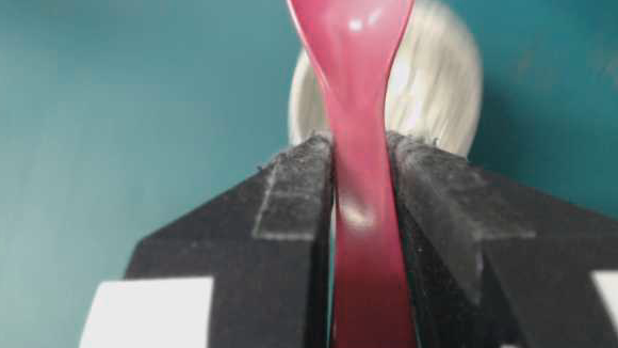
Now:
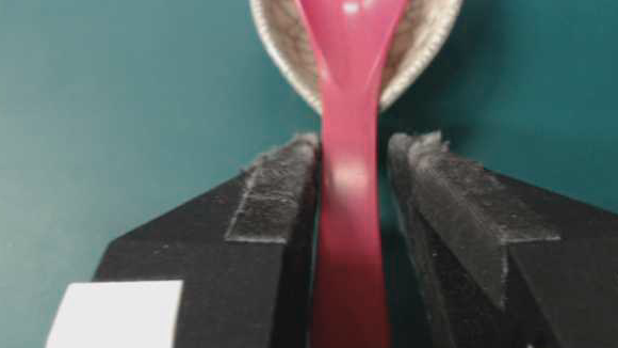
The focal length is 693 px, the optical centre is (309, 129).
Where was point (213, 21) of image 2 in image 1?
[263, 142]
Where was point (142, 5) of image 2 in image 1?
[201, 128]
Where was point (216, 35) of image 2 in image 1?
[265, 155]
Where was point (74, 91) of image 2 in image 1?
[145, 206]
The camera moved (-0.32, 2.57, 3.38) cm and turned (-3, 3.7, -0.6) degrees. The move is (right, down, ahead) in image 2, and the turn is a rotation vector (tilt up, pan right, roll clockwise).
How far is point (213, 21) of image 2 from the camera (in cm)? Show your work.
Same point in image 1: (263, 142)
Lens distortion: small
Without the rotation = (263, 142) rotated by (3, -3.7, 0.6) degrees = (218, 105)
Parallax in y = 105 - 21 = 84 px
Pixels from centre = 105 - 129 = -24 px
Depth = (focal length * move down - pixels from centre * move ahead) / parallax = (693 * 2.57 - (-24) * 3.38) / 84 = (1781.01 - (-81.12)) / 84 = 1862.13 / 84 = 22.2 cm
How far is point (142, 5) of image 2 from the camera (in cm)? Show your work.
Same point in image 1: (201, 128)
Lens distortion: small
Without the rotation = (201, 128) rotated by (3, -3.7, 0.6) degrees = (155, 90)
Parallax in y = 90 - 5 = 85 px
Pixels from centre = 90 - 129 = -39 px
Depth = (focal length * move down - pixels from centre * move ahead) / parallax = (693 * 2.57 - (-39) * 3.38) / 85 = (1781.01 - (-131.82)) / 85 = 1912.83 / 85 = 22.5 cm
